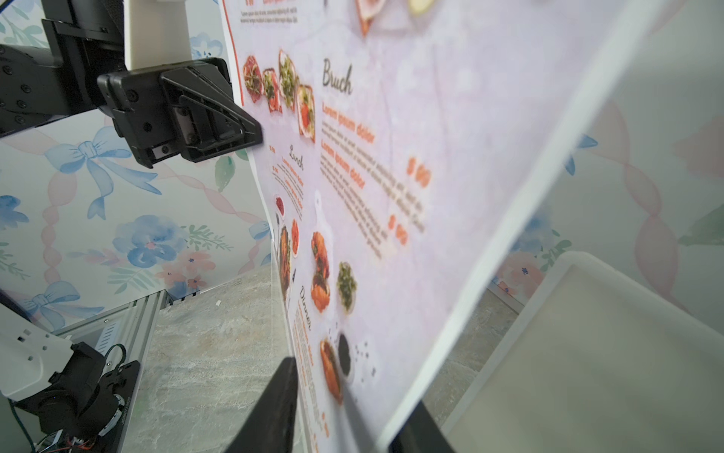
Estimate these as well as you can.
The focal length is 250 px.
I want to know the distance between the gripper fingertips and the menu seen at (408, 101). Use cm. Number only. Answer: 8.7
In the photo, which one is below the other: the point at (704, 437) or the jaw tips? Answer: the point at (704, 437)
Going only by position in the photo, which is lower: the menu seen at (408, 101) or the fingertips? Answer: the fingertips
